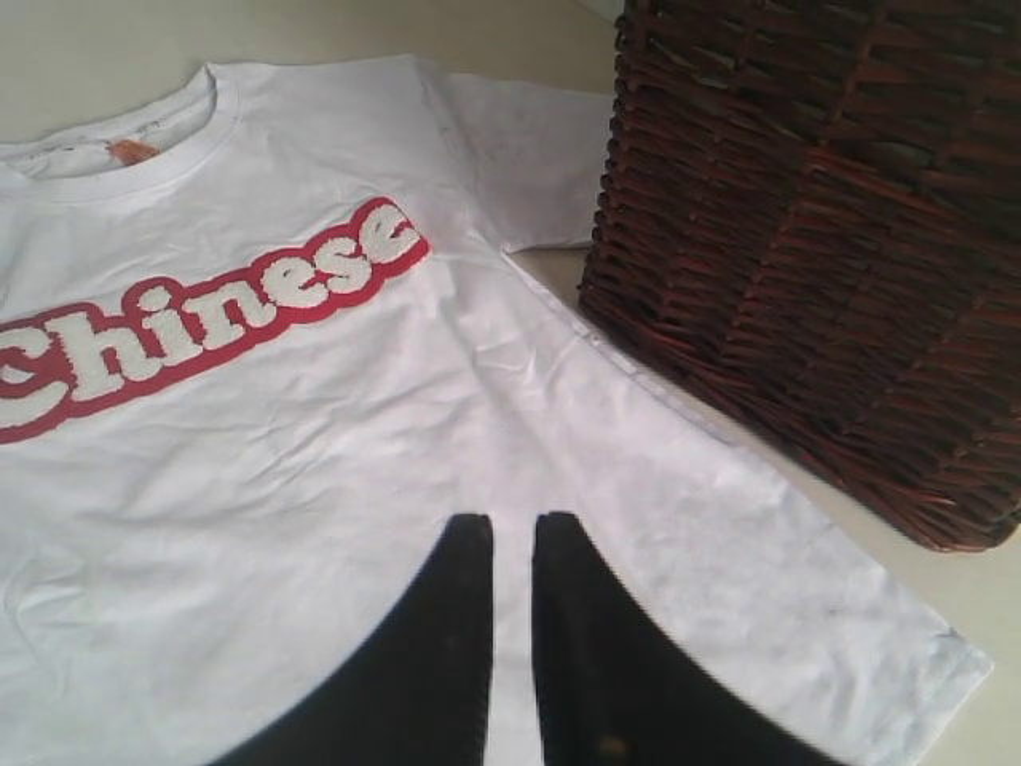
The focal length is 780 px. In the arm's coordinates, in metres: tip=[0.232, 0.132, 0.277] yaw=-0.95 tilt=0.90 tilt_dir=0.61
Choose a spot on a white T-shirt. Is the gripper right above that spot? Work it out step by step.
White T-shirt: at (281, 358)
Going straight down, the gripper lands at: (484, 747)
Gap right in the picture ≈ -0.130 m
Gap up in the picture ≈ 0.215 m
Picture right, in the arm's axes = (cos(yaw), sin(yaw)) = (cos(-0.95), sin(-0.95)) = (0.582, -0.813)
Picture up, in the arm's axes = (-sin(yaw), cos(yaw)) = (0.813, 0.582)
Move = gap right × picture right + gap up × picture up = -0.130 × (0.582, -0.813) + 0.215 × (0.813, 0.582) = (0.099, 0.231) m
New position = tip + move = (0.232, 0.132) + (0.099, 0.231) = (0.331, 0.363) m
Distance to move = √(0.099² + 0.231²) = 0.251 m
Lined up (within 0.02 m)? 0.251 ≥ 0.02, so no
